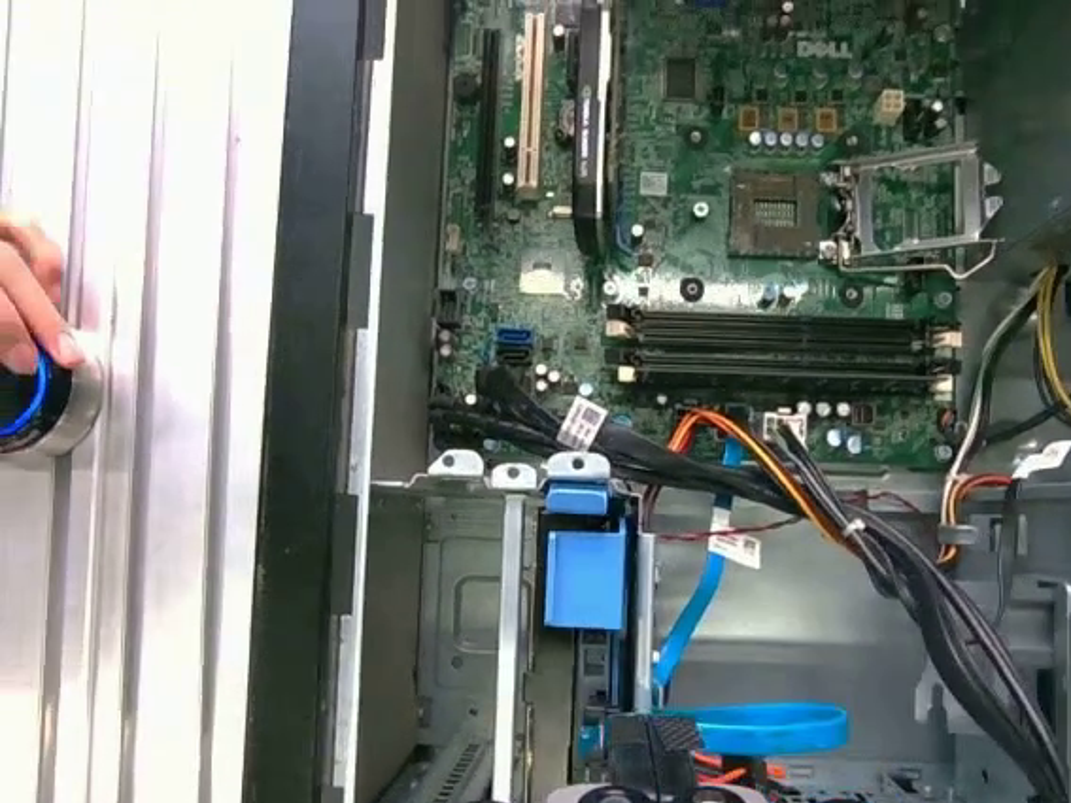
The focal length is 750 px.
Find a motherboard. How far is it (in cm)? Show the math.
Position in the image: (756, 227)
Endpoints: (445, 207), (975, 239)
Apparent size = sqrt((975 - 445)**2 + (239 - 207)**2) = 531 px
Physical size ~ 24.2 cm
Depth = focal length * physical size / apparent size = 750 * 24.2 / 531 = 34.2 cm
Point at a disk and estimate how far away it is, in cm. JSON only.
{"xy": [582, 577], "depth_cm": 20.6}
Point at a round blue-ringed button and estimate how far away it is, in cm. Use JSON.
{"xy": [34, 401], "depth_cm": 34.7}
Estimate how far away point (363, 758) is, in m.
0.254
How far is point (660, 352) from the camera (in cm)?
34.3
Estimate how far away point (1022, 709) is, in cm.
23.8
